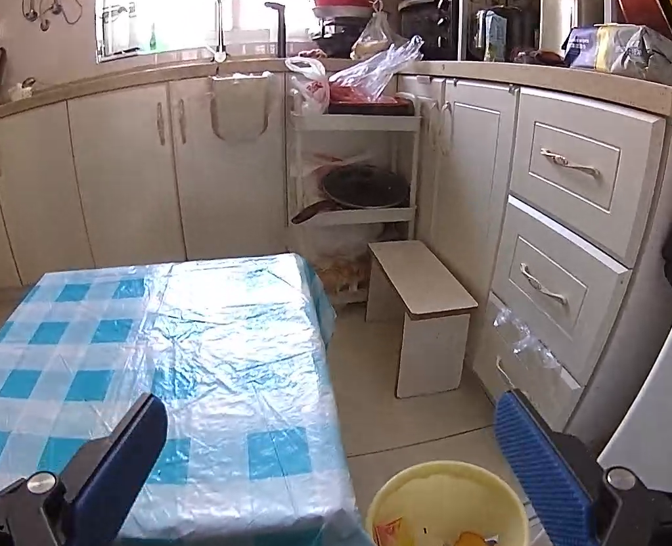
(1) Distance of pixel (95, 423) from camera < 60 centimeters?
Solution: Yep.
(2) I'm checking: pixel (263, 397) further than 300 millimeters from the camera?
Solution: Yep.
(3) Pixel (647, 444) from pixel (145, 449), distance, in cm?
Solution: 44.7 centimeters.
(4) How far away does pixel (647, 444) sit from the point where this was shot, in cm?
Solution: 29.9 centimeters.
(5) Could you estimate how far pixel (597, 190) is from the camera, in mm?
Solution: 509 millimeters.
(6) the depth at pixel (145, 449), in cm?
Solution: 9.6 centimeters.
